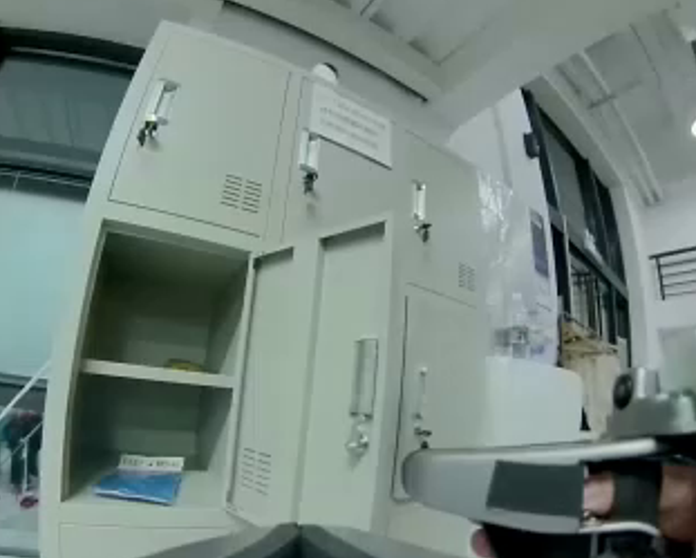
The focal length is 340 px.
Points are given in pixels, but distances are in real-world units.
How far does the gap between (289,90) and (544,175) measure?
357.3cm

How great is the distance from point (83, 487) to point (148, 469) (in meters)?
0.148

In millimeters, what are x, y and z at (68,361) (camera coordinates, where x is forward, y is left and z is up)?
(355, 377, -96)

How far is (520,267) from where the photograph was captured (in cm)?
119.5

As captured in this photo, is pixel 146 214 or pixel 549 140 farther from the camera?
pixel 549 140

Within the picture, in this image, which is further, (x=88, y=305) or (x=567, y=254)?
(x=567, y=254)

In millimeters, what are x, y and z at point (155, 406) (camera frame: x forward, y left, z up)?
(730, 491, -312)

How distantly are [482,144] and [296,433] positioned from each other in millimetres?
2220

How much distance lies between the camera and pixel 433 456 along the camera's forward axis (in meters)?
0.136

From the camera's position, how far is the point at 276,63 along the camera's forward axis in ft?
2.337

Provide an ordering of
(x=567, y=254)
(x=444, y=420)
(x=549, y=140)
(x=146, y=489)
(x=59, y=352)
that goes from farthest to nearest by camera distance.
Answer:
(x=549, y=140) → (x=567, y=254) → (x=444, y=420) → (x=146, y=489) → (x=59, y=352)

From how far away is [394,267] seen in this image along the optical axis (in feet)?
1.326

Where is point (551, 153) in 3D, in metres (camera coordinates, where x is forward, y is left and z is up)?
(3.920, -2.455, 1.585)

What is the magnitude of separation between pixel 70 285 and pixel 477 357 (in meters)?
0.870

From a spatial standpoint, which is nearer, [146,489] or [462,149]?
[146,489]

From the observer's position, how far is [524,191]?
2.298m

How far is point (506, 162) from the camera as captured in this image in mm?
2255

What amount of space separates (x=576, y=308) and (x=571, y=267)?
1.376ft

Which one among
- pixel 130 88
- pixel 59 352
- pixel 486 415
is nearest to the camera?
pixel 59 352

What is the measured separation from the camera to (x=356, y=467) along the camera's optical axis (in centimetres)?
34.3

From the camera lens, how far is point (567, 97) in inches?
153.69

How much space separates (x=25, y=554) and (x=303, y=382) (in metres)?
1.399

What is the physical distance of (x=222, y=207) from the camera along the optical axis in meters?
0.551
